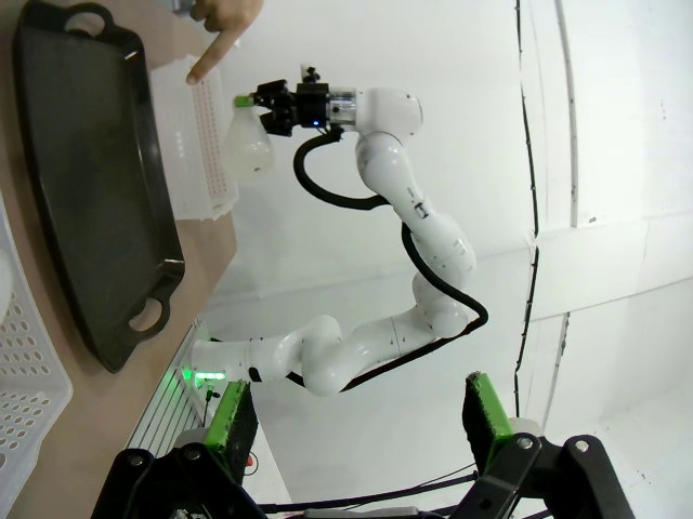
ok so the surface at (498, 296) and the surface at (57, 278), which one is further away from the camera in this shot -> The surface at (498, 296).
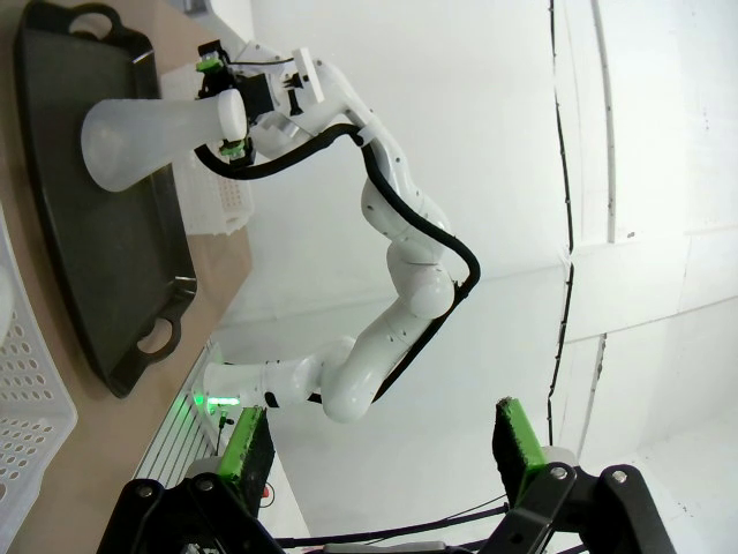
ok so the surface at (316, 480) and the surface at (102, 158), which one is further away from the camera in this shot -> The surface at (316, 480).
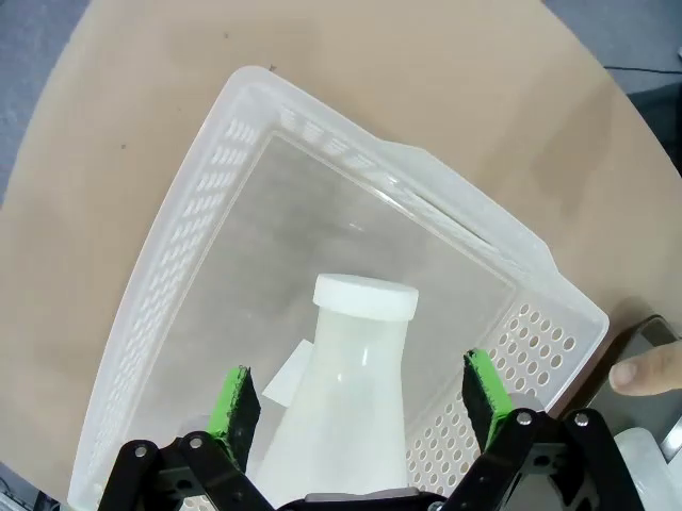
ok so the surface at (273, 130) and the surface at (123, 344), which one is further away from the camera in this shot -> The surface at (273, 130).
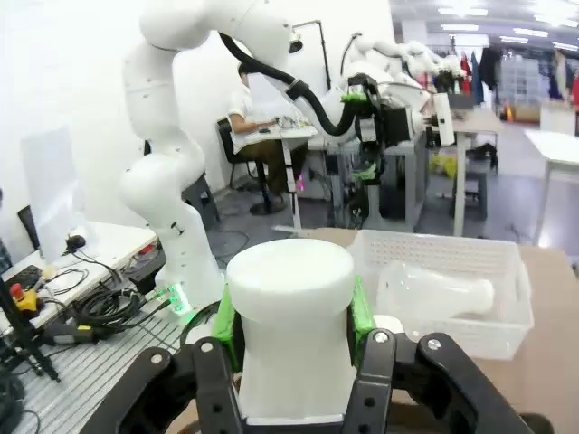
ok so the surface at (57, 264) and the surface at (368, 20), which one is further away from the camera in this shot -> The surface at (368, 20).
